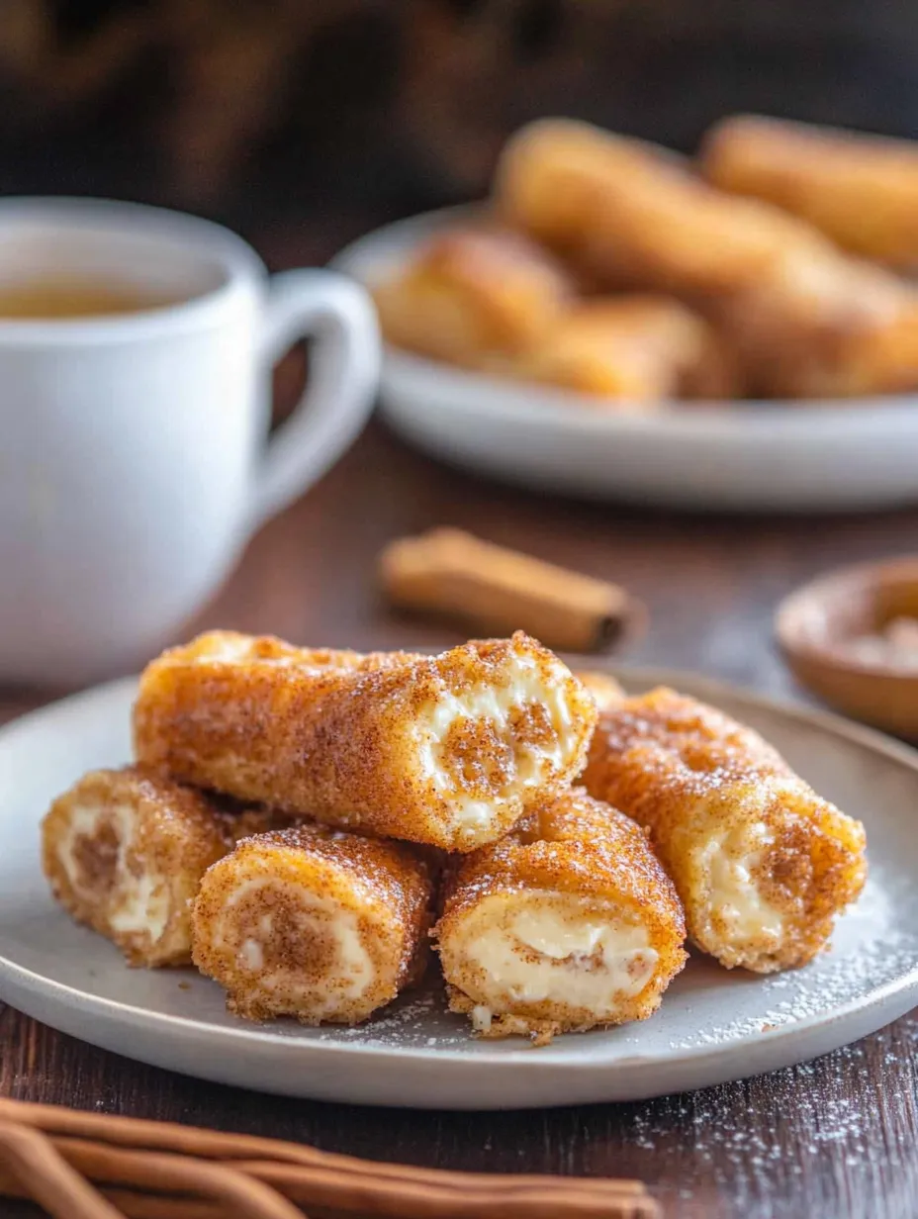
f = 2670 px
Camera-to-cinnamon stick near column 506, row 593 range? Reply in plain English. The camera is 0.63 metres from the cinnamon stick near column 506, row 593.
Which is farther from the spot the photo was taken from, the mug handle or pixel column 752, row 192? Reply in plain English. Farther: pixel column 752, row 192
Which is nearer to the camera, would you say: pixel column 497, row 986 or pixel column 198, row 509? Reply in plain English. I'd say pixel column 497, row 986.
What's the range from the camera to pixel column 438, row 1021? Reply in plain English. 0.43 metres from the camera.
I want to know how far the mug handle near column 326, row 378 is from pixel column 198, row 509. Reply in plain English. Best guess: 0.06 metres.
